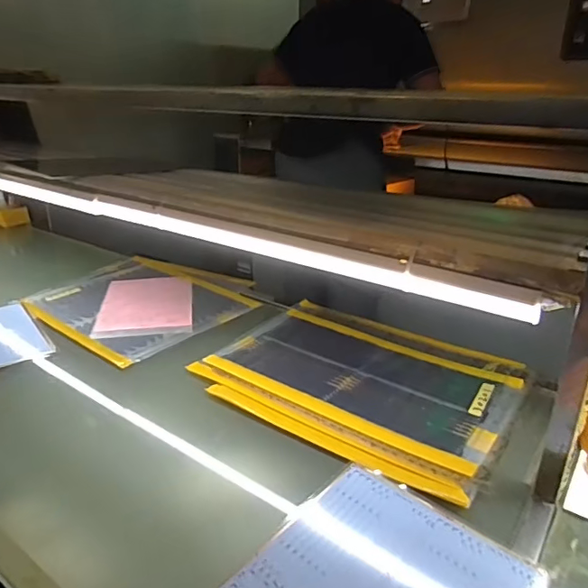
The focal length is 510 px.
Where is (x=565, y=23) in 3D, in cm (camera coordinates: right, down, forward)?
(117.7, -117.3, 220.5)

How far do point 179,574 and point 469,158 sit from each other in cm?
164.5

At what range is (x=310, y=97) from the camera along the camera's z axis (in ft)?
2.453

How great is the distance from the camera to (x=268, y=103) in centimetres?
78.0

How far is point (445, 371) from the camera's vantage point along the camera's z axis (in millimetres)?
1011

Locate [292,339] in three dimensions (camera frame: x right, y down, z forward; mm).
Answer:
(-3, 102, 1142)

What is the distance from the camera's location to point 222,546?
618mm

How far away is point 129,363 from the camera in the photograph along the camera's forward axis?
3.325 feet

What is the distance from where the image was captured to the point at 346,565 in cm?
60.5

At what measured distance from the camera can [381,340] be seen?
114.7cm

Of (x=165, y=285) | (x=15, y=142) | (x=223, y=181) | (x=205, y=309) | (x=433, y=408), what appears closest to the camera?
(x=433, y=408)

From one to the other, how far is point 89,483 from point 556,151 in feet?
4.868

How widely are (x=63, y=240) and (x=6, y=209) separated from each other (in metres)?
0.238

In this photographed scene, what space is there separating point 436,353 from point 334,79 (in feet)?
4.331

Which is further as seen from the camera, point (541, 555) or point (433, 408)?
point (433, 408)

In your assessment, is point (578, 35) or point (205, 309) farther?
point (578, 35)

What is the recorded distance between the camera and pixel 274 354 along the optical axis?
3.439 ft

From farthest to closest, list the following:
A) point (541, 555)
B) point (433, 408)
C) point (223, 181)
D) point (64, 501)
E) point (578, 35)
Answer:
point (578, 35)
point (223, 181)
point (433, 408)
point (64, 501)
point (541, 555)

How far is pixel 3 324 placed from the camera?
1782 millimetres

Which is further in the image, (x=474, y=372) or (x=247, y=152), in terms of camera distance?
(x=247, y=152)

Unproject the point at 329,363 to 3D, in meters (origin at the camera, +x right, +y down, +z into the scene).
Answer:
(0.072, 0.142, 1.028)

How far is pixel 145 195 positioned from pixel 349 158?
43.83 inches

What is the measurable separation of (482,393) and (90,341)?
80.0 centimetres
